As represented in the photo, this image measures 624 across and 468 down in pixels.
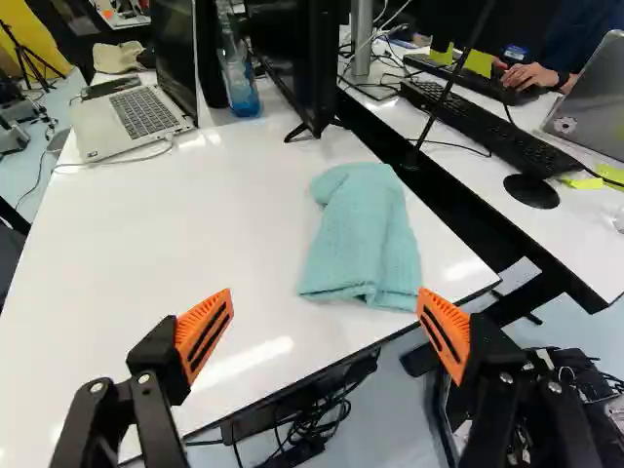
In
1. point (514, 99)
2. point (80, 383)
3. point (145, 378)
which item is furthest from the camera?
point (514, 99)

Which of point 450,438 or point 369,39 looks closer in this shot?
point 369,39

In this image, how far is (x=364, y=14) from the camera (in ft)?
1.91

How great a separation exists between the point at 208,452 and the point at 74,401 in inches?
38.75

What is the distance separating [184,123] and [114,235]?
31.6 cm

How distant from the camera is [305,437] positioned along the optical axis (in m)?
0.79

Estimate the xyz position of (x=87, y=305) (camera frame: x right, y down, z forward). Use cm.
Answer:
(-28.0, 7.4, 27.2)

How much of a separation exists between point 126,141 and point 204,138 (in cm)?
15.3

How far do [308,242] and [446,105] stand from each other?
48.5 cm

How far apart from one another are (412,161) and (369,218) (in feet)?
0.81

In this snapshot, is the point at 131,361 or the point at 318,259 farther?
the point at 318,259

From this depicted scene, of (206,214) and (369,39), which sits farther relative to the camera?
(369,39)

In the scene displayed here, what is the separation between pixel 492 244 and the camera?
38.8 centimetres

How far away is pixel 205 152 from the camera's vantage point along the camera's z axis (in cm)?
47.1

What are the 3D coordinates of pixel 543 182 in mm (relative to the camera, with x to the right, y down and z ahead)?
(399, -109, 413)

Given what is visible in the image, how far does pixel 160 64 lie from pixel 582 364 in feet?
5.24

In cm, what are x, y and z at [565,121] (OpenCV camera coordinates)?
(51.2, -25.7, 47.4)

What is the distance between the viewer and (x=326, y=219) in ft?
1.08

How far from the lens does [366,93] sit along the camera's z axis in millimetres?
629

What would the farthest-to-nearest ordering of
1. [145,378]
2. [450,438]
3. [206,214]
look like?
[450,438] → [206,214] → [145,378]

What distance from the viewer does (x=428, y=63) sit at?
2.434 feet

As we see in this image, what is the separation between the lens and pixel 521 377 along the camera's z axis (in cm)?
10.8

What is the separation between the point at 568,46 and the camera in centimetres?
63.8
